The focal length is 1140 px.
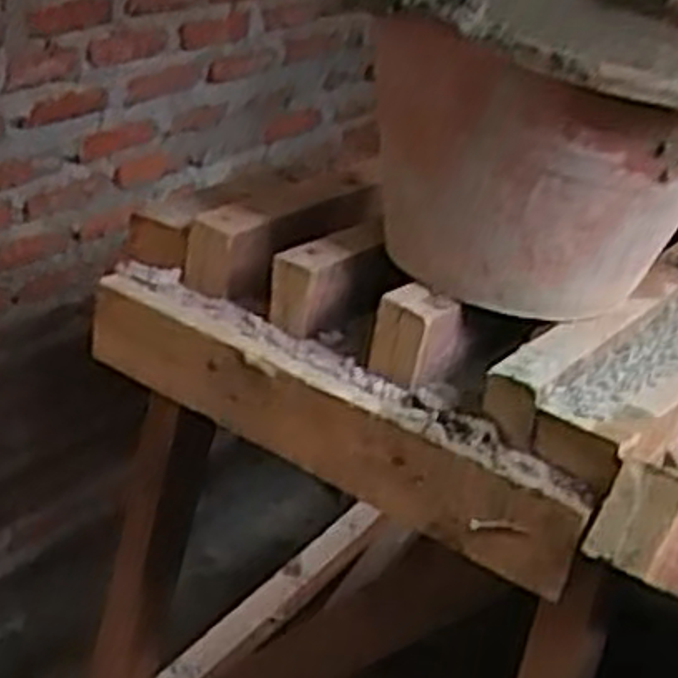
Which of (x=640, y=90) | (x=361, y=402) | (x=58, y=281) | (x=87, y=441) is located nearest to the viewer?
(x=640, y=90)

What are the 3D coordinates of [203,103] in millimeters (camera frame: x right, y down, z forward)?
(-256, -441, 2155)

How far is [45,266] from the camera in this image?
1943 mm

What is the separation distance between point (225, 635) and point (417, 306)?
0.731m

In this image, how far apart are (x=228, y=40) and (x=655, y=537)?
5.511 ft

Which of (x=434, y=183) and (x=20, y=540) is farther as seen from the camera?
(x=20, y=540)

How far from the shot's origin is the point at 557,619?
68.5 cm

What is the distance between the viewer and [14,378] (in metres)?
1.985

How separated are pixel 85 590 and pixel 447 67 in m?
1.830

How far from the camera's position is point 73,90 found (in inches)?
72.28

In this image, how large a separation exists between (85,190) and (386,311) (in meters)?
1.400

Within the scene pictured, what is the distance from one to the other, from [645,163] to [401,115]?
0.477ft

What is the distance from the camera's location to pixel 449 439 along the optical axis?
655mm

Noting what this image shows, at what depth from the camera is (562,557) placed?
621 mm

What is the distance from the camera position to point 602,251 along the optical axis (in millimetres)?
673

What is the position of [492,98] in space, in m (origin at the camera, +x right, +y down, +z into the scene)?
(0.083, -0.130, 0.638)

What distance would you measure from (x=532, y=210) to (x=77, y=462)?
1.675m

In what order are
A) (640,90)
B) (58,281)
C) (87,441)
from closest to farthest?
(640,90) → (58,281) → (87,441)

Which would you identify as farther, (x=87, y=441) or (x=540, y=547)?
(x=87, y=441)

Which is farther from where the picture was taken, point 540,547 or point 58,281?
point 58,281

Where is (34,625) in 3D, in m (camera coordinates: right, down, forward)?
(-0.610, 0.574, 2.207)

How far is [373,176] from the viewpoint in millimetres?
906

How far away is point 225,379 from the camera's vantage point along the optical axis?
0.733m
